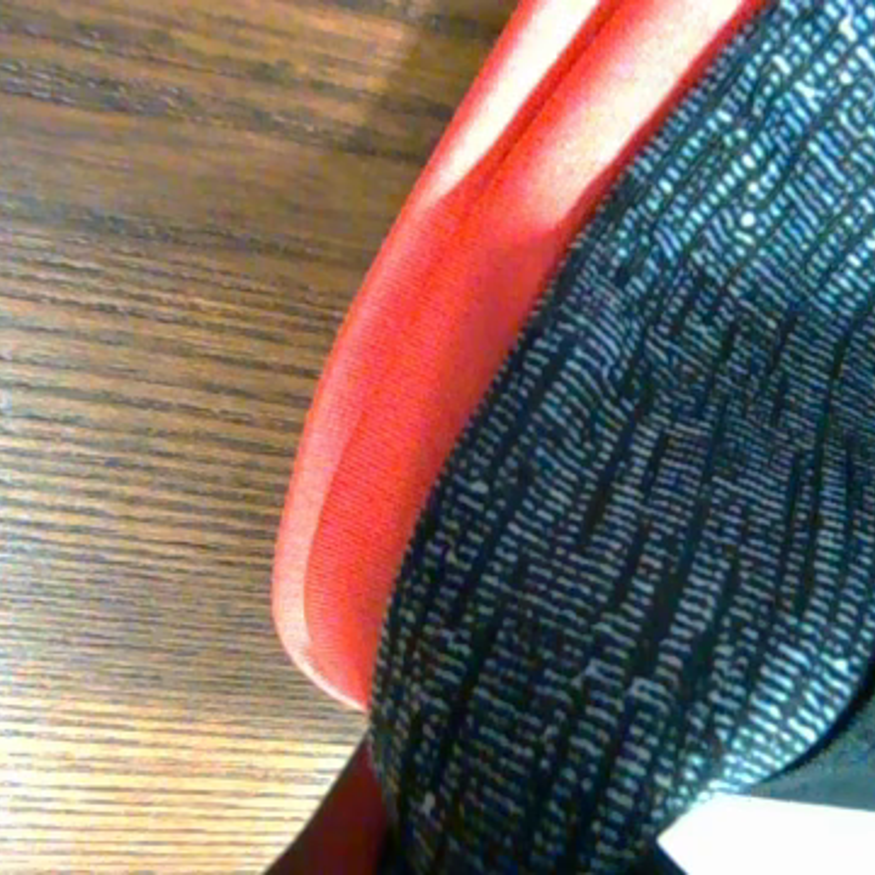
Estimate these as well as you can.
vertical end effector jog to the waistband located at (676, 487) in wrist frame: 4 centimeters up
L/R of the waistband located at (676, 487) w.r.t. gripper: right
